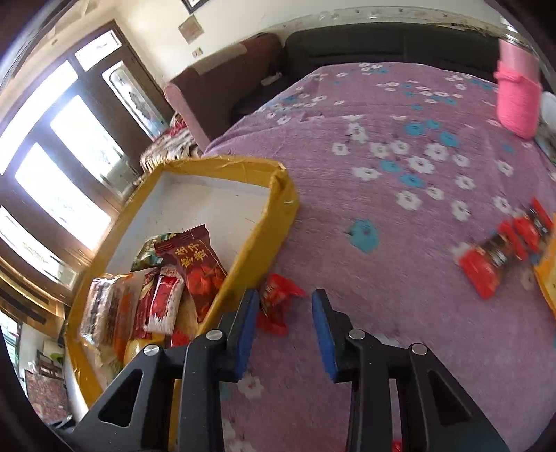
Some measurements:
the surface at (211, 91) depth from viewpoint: 972 mm.
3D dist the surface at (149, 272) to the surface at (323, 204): 202 mm.
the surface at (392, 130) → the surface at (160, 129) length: 3289 mm.
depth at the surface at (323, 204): 186 mm.
